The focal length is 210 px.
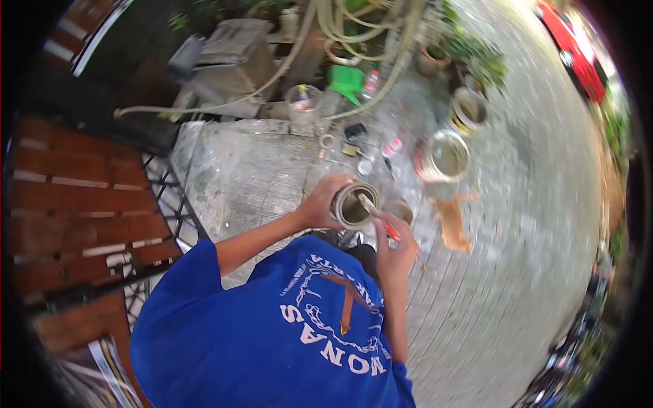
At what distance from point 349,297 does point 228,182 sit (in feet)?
4.68

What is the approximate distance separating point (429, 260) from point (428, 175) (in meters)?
0.70

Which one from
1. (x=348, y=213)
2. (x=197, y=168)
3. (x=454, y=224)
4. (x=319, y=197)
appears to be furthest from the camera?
(x=197, y=168)

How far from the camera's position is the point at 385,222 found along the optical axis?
33.5cm

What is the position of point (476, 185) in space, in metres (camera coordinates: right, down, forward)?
(1.359, -0.161, 1.498)

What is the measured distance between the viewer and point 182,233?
3.364 feet

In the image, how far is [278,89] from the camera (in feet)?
5.17

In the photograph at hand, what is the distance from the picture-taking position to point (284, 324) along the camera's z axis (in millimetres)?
197

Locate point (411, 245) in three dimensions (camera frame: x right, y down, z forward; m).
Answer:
(0.140, 0.067, 0.307)

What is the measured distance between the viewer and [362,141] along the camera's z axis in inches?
60.36

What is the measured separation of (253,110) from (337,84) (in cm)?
72.2

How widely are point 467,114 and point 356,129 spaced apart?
898mm

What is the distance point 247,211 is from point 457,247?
158.0cm

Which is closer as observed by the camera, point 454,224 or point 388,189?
point 454,224

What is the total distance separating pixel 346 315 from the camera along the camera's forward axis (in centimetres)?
27.4

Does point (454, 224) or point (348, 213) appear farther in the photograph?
point (454, 224)

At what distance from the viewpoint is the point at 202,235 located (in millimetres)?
1240

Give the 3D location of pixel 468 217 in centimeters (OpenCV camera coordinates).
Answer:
(127.0, 12.3, 151.1)

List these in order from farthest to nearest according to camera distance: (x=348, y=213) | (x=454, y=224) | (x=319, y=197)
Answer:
(x=454, y=224) > (x=348, y=213) > (x=319, y=197)

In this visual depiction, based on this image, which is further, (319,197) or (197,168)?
(197,168)

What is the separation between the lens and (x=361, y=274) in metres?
0.54

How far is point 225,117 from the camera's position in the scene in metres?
1.55

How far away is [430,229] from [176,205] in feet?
6.49
